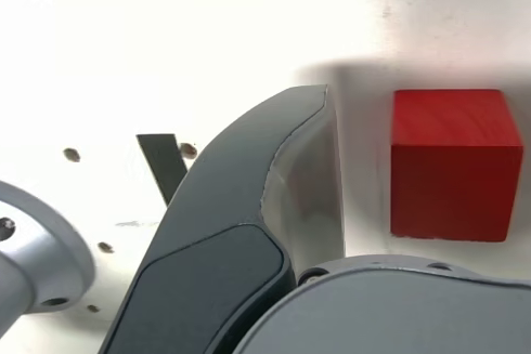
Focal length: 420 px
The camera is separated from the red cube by 13 cm.
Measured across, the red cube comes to 4 cm.
